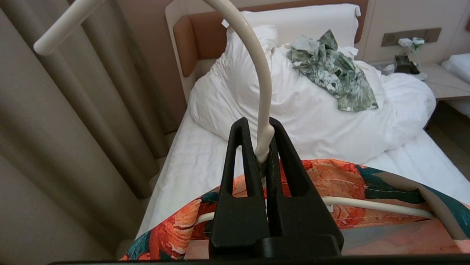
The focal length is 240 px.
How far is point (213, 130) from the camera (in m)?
1.187
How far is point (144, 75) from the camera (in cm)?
189.2
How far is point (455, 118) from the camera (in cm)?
171.5
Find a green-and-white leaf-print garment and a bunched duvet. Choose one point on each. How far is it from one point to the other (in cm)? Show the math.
Green-and-white leaf-print garment: pixel (330, 69), depth ≈ 90.3 cm
Bunched duvet: pixel (293, 110), depth ≈ 92.3 cm
Offset across the image ≈ 20.4 cm
Depth offset = 92.3 − 90.3 = 2.0 cm
Straight-line distance = √(offset across the image² + depth offset²) = √(20.4² + 2.0²) = 20.5 cm
